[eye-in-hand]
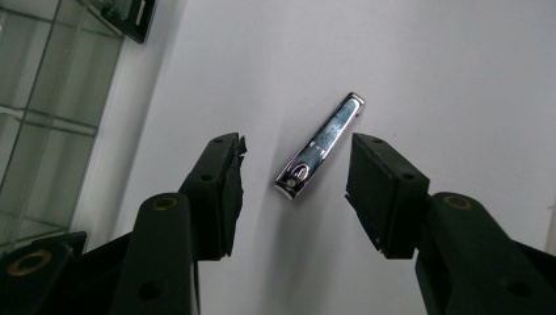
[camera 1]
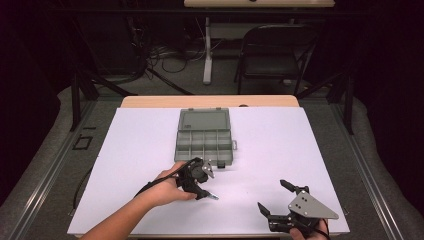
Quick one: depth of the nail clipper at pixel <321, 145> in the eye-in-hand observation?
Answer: Looks like 12.8 cm.
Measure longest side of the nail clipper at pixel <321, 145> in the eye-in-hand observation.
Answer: It measures roughly 5.7 cm.
